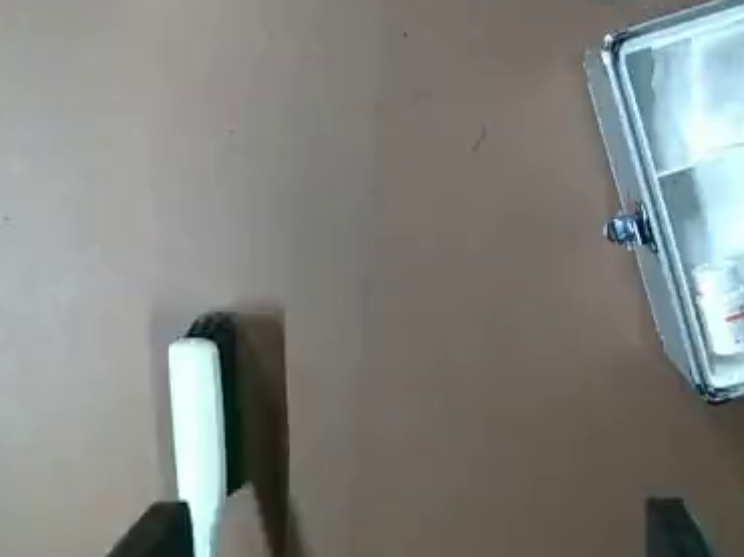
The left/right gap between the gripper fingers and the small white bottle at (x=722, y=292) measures 172 millimeters right.
